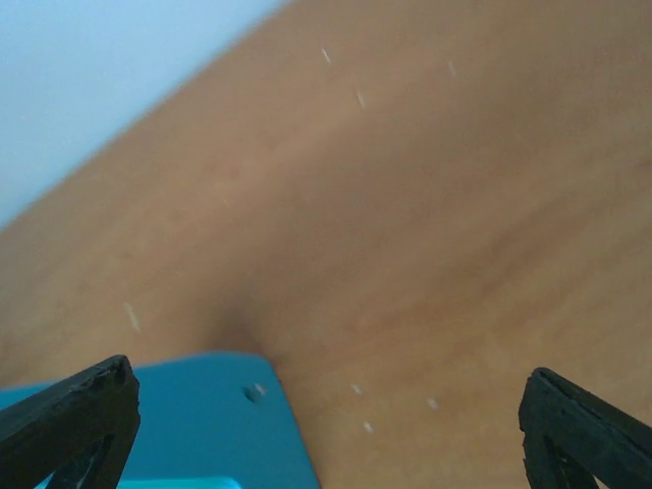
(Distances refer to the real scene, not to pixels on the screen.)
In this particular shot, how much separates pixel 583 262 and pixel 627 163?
68 millimetres

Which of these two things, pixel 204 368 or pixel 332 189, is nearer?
pixel 204 368

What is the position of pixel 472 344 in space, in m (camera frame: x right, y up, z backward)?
(0.087, -0.061, -0.237)

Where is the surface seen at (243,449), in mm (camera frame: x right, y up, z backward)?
(-43, -110, -210)

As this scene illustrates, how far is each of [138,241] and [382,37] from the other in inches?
12.53

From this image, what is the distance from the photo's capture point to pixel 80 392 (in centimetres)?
7.3

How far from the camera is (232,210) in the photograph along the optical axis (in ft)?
1.216

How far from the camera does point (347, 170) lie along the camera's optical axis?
328mm

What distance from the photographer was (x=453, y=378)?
23.4 cm

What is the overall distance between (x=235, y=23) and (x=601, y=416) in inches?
20.18

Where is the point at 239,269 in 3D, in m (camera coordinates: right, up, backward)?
(-0.073, -0.023, -0.339)

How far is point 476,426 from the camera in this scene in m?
0.220

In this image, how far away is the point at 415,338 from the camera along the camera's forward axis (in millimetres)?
253

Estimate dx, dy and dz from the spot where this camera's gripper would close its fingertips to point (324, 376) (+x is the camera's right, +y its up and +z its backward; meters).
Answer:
(-0.002, -0.058, -0.175)

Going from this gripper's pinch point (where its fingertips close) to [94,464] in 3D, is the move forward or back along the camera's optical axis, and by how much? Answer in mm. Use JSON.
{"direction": "back", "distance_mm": 19}

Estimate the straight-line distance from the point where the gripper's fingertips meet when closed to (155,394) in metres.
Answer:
0.150

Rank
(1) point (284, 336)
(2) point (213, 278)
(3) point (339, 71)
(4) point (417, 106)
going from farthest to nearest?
1. (3) point (339, 71)
2. (2) point (213, 278)
3. (4) point (417, 106)
4. (1) point (284, 336)

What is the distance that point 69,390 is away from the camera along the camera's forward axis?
7.2 cm

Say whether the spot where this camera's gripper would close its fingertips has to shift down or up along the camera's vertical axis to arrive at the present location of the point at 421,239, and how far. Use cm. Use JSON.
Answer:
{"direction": "up", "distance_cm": 3.4}

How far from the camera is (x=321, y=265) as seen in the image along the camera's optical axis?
305mm

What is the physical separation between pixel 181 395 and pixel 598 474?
19.4cm

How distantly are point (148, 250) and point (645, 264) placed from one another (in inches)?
15.80

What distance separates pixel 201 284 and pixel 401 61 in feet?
0.867

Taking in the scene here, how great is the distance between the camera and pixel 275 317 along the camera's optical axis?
30.5 centimetres

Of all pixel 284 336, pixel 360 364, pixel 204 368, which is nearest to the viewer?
pixel 204 368

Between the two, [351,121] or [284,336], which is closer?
[284,336]

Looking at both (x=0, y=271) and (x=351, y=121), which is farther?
(x=0, y=271)
